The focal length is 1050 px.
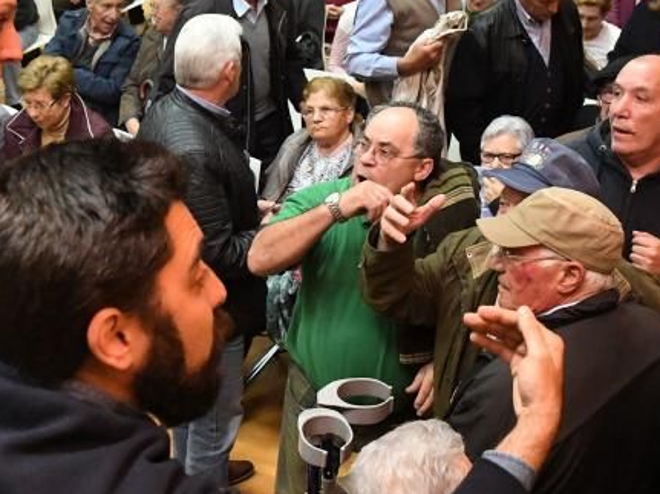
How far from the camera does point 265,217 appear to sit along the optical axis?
11.2 feet

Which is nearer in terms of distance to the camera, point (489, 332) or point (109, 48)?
point (489, 332)

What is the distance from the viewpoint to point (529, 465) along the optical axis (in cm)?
135

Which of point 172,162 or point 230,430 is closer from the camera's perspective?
point 172,162

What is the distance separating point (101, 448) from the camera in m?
1.03

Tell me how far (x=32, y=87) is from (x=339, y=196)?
184 centimetres

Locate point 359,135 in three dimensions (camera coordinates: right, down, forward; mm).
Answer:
(97, -374, 3506)

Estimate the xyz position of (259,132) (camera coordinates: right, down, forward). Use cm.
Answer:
(-31, -50, 455)

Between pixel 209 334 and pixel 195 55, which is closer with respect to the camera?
pixel 209 334

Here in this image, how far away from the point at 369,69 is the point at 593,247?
2.54 meters

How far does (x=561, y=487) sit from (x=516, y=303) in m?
0.36

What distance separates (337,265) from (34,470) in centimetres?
174

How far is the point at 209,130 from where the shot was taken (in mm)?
3001

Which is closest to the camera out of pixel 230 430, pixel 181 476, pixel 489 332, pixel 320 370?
pixel 181 476

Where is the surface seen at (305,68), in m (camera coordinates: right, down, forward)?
(-0.12, -0.86, 5.01)

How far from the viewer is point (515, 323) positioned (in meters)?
1.76

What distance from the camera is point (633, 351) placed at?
195cm

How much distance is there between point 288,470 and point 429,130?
3.29 ft

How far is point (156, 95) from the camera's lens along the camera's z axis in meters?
4.63

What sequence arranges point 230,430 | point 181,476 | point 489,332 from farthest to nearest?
1. point 230,430
2. point 489,332
3. point 181,476

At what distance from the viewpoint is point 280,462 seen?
298 centimetres

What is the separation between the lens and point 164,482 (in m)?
1.03

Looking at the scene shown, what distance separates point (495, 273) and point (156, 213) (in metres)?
1.41
